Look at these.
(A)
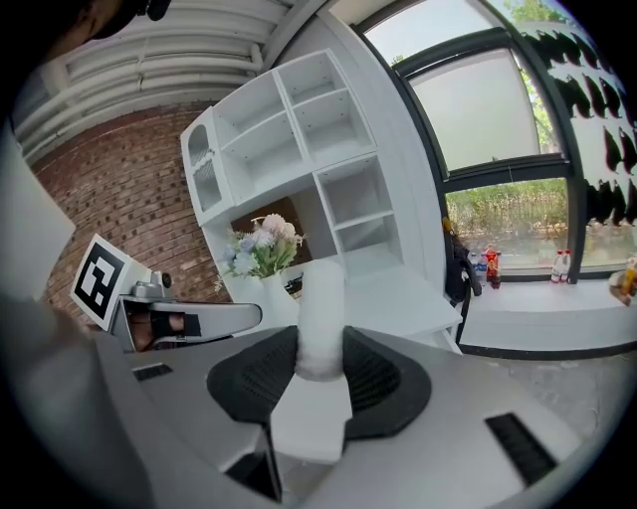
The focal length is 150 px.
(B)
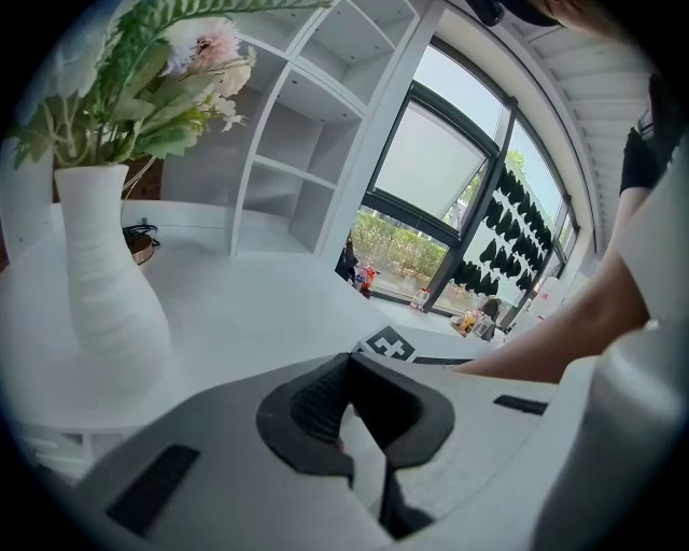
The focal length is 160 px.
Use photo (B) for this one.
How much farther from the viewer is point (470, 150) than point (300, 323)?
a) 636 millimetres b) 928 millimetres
a
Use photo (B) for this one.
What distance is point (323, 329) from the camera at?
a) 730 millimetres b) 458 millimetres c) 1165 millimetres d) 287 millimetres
d
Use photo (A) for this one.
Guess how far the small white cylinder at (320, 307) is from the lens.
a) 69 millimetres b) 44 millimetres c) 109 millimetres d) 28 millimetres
c
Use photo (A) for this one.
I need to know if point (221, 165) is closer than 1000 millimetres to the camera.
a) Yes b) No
a
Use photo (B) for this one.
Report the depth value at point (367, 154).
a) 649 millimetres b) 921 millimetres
a
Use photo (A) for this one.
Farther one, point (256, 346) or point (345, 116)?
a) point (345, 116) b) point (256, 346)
a
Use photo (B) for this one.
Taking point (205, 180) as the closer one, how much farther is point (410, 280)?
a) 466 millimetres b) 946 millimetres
b
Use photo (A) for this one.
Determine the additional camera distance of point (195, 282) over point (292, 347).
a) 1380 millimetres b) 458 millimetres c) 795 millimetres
c
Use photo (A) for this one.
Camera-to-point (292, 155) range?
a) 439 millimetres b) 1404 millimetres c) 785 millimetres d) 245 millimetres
c
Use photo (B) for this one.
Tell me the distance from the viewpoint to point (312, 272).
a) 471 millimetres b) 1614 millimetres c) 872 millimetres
a
